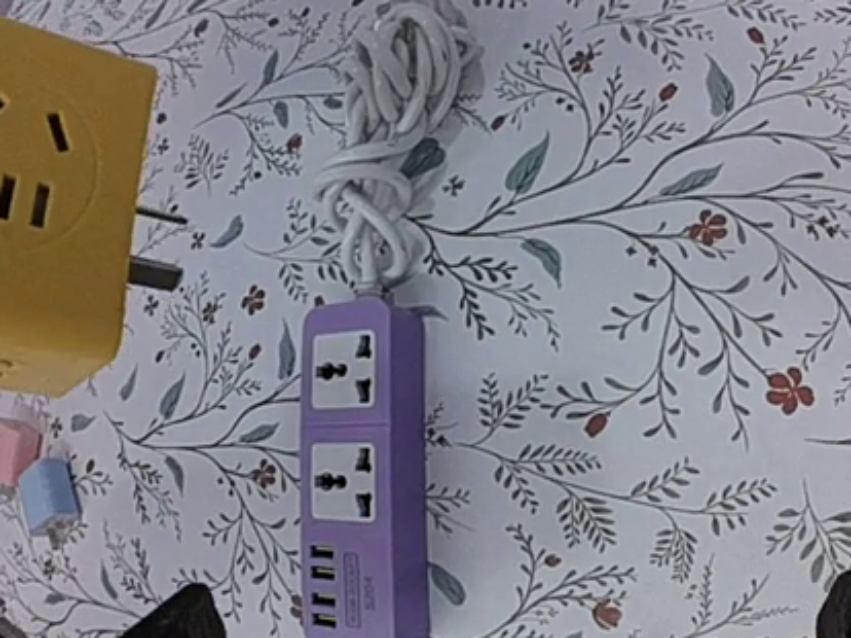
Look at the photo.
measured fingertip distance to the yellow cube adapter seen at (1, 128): 0.12 m
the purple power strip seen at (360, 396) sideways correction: 0.07 m left
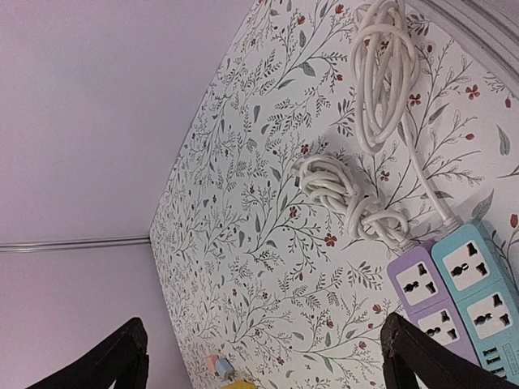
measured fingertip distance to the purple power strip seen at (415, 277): 0.19 m
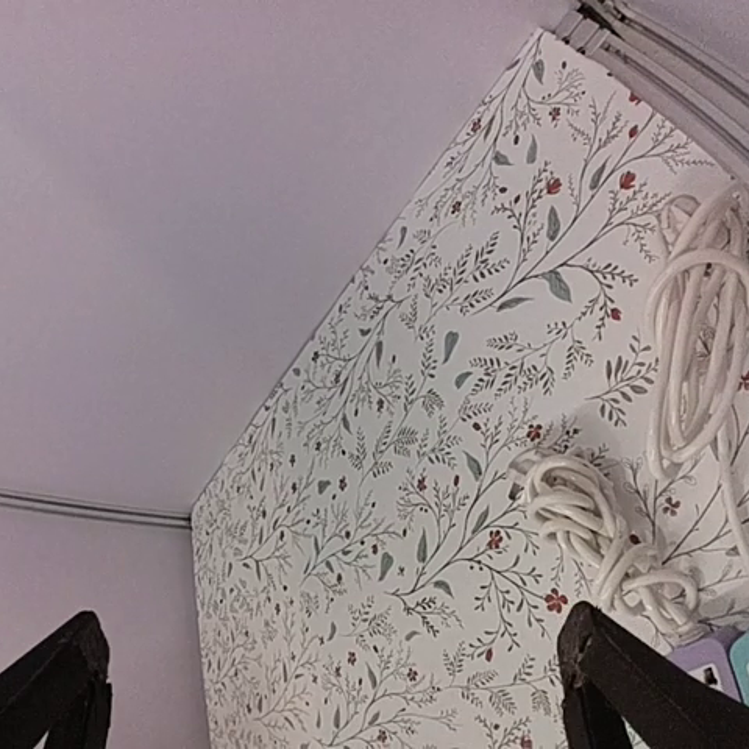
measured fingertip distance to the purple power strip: 0.24 m
